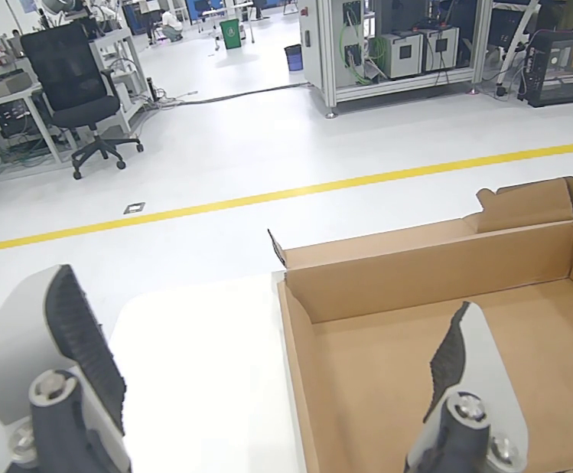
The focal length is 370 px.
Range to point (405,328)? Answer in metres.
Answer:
Roughly 0.38 metres from the viewpoint.
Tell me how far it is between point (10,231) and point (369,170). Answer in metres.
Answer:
Straight line: 2.37 metres.
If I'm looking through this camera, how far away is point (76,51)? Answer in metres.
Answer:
Its depth is about 2.82 metres.
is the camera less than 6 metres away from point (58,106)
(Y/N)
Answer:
Y.
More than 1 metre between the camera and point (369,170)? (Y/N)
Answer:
Y.
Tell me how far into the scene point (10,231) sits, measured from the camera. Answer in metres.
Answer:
Maybe 2.33 metres.
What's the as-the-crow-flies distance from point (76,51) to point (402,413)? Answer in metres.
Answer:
Looks like 3.42 metres.
